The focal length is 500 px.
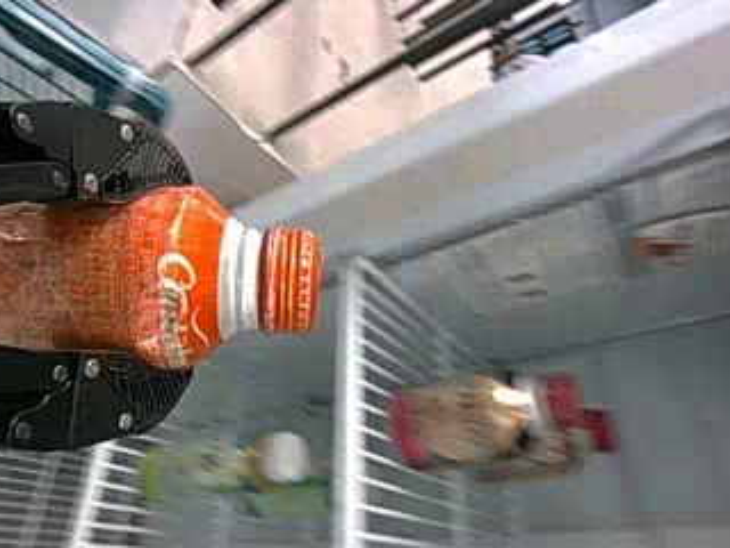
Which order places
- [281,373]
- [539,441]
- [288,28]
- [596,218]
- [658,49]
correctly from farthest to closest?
[288,28] → [281,373] → [596,218] → [539,441] → [658,49]

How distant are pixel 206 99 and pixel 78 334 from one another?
1.17 m

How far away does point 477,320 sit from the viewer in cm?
54.2

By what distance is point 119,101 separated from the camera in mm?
203

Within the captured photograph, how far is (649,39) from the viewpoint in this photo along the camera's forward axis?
282 mm

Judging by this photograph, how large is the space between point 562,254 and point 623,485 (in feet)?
0.92

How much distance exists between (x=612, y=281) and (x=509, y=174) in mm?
195

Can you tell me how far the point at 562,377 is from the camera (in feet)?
1.11

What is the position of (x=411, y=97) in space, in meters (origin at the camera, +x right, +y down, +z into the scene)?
(0.260, -0.996, 2.794)

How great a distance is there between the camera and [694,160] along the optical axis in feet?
1.11

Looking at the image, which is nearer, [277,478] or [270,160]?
[277,478]

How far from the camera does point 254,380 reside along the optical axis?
68.8 cm

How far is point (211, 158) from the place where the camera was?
1342 mm

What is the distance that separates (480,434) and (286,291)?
223 millimetres

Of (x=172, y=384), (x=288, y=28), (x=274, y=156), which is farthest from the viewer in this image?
(x=288, y=28)

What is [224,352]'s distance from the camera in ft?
2.01

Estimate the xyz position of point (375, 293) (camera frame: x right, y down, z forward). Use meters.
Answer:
(0.008, 0.017, 0.427)

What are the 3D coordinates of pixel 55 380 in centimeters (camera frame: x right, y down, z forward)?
(-7.7, 2.7, 12.0)

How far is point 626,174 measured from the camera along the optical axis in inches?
13.78

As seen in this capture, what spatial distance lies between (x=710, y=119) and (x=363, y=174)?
0.22 metres

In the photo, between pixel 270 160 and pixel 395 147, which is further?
pixel 270 160

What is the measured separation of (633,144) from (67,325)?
337 mm
